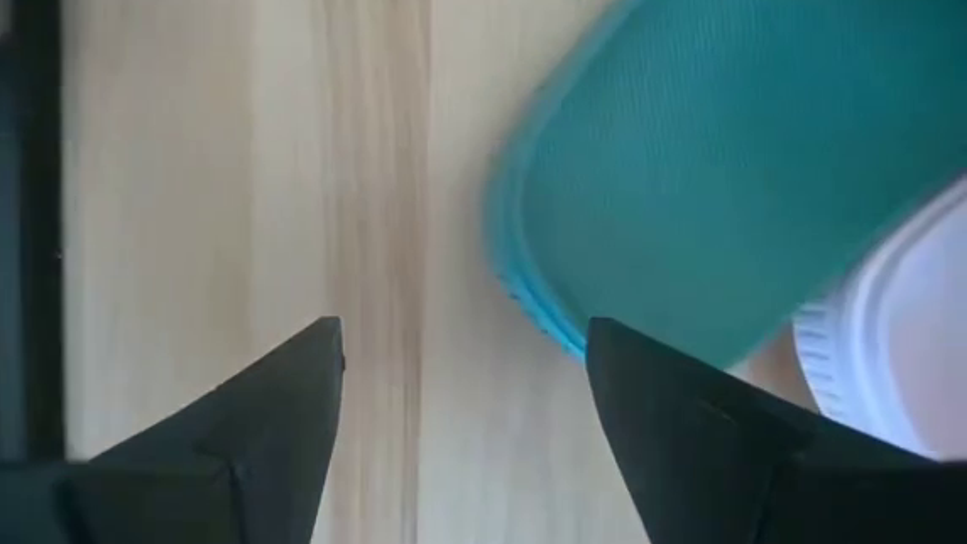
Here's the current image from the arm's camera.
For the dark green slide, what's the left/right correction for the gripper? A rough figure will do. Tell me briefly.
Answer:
Maybe 68 millimeters right.
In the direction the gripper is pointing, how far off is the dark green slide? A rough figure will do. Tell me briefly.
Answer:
Approximately 45 millimeters.
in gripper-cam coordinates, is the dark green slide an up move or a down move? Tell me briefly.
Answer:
The answer is up.
